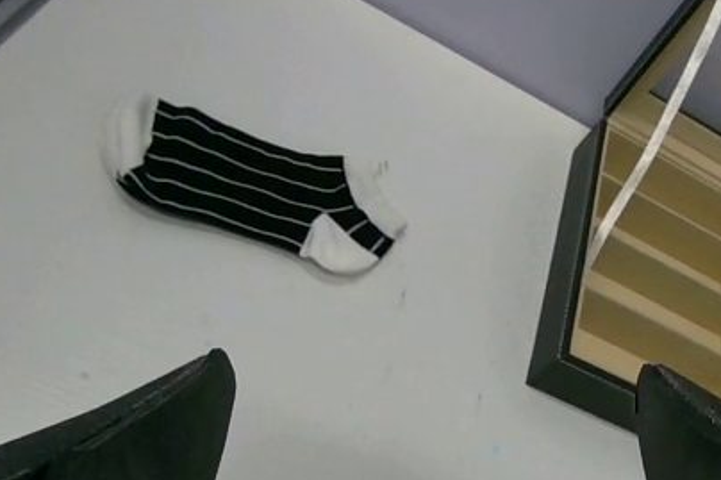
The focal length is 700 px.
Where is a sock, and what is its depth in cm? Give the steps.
Pixel: (318, 207)
Endpoints: (107, 132), (398, 236)
Size in pixels = sqrt((398 - 107)^2 + (236 - 132)^2) = 309 px
Actual size ≈ 19.3 cm
Distance from the camera = focal length * actual size / size in pixels = 700 * 19.3 / 309 = 43.7 cm
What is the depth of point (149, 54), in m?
0.483
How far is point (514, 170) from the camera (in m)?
0.584
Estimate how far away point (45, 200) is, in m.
0.404
